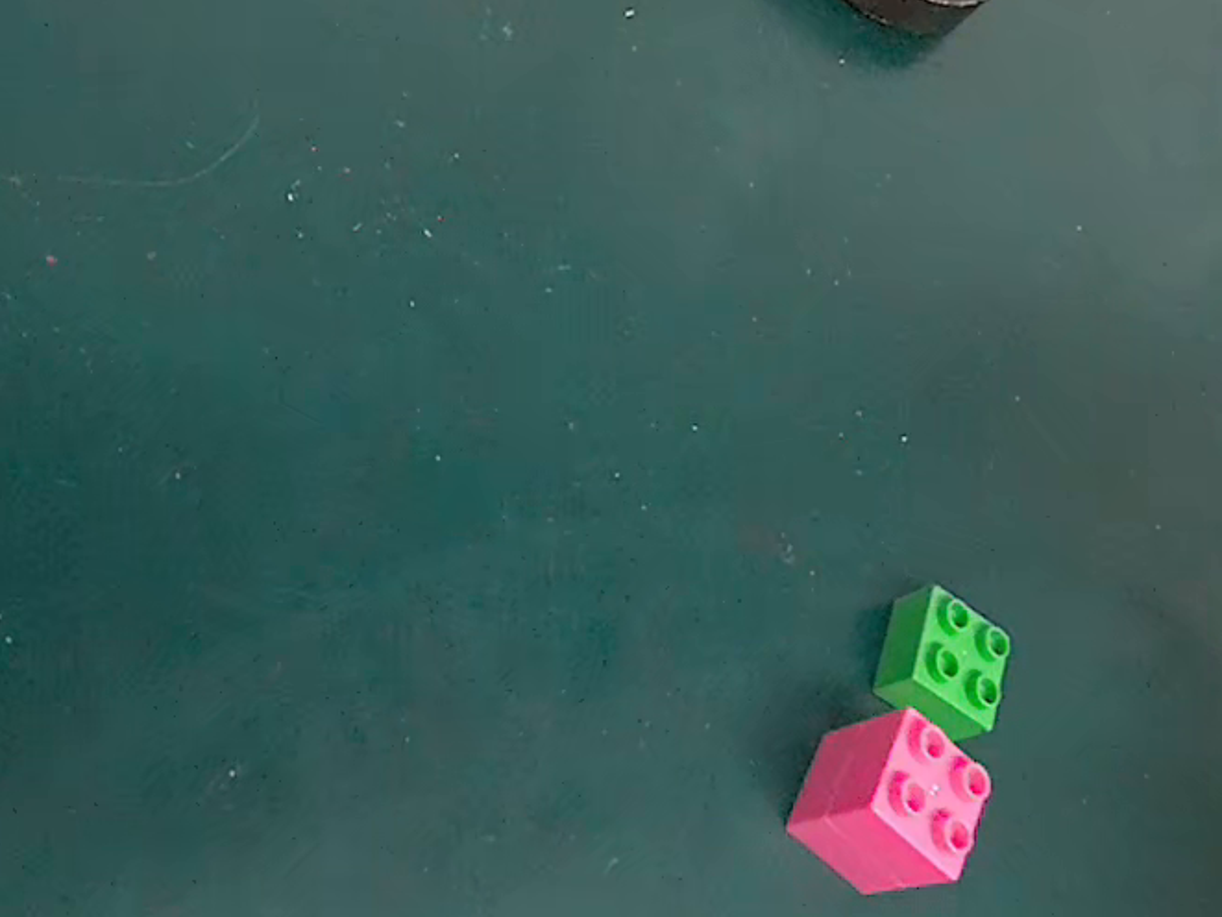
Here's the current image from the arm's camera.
1. Imagine wiping the image blank with a sideways stroke beginning at the left border. Does the pink brick near (x=897, y=801) vanish ahead of the centre point?
no
2. Would it be wrong to say the pink brick near (x=897, y=801) is in the left half of the picture?
yes
